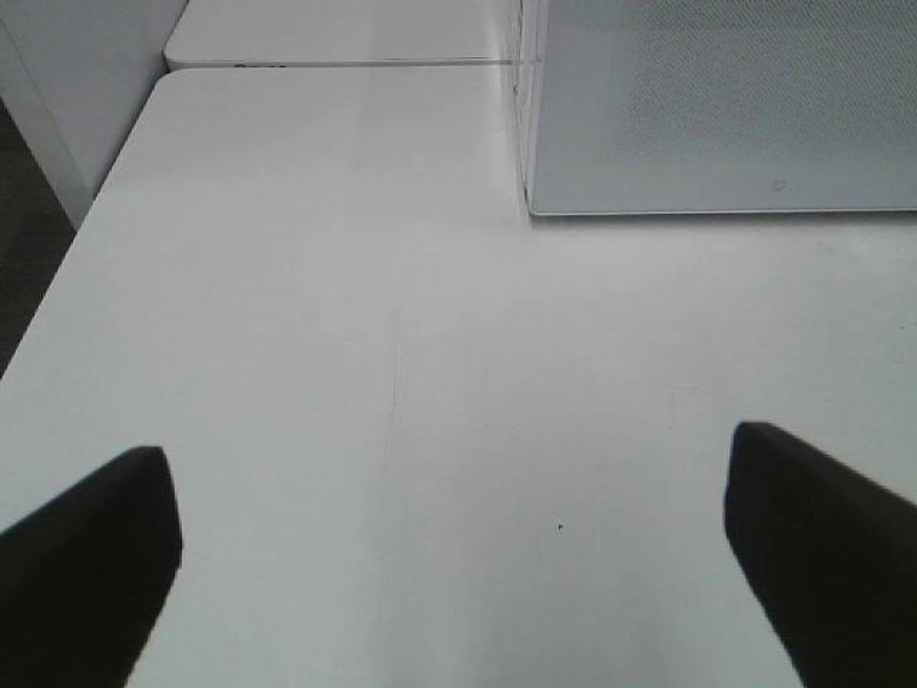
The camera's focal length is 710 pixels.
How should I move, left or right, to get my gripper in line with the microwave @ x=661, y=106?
Confirmed: right.
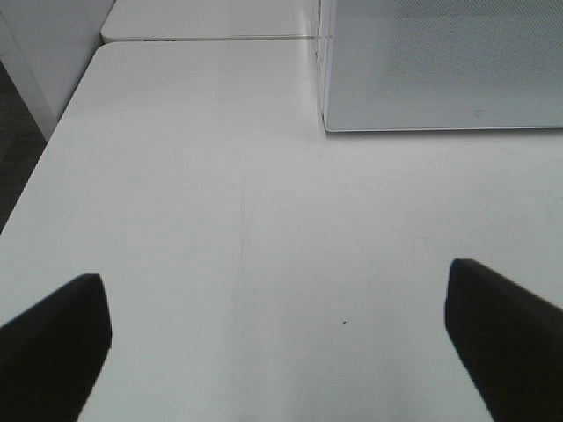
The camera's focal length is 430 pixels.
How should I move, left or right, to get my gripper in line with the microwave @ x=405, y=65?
Confirmed: right.
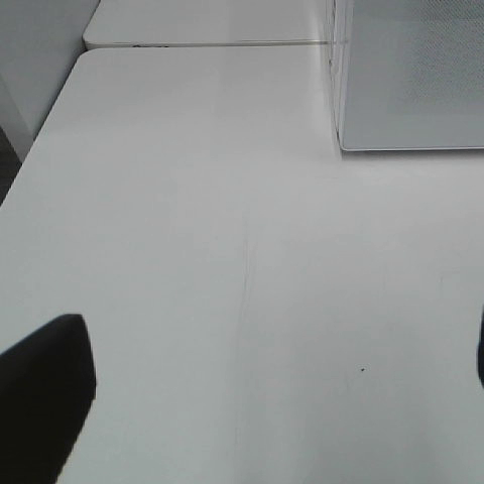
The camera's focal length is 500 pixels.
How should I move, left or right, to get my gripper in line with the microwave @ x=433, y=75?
Confirmed: right.
